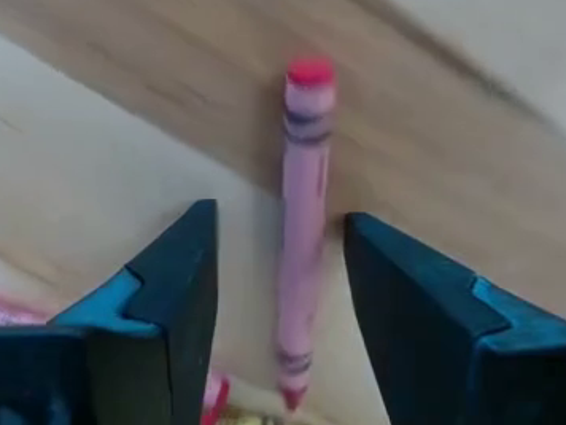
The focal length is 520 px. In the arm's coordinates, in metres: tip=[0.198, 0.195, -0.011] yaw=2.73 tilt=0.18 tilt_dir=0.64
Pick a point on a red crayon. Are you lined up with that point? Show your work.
Red crayon: pixel (299, 230)
Where the gripper would land: (295, 229)
Error right in the image ≈ 0.001 m
Error up in the image ≈ 0.004 m
Image right, in the arm's axes = (cos(yaw), sin(yaw)) = (cos(2.73), sin(2.73)) = (-0.916, 0.400)
Image up, in the arm's axes = (-sin(yaw), cos(yaw)) = (-0.400, -0.916)
Move = error right · image right + error up · image up = 0.001 · (-0.916, 0.400) + 0.004 · (-0.400, -0.916) = (-0.003, -0.003) m
Goal = tip + move = (0.198, 0.195) + (-0.003, -0.003) = (0.195, 0.192) m
Length of the move = √((-0.003)² + (-0.003)²) = 0.004 m
Lined up (within 0.02 m)? 0.004 < 0.02, so yes
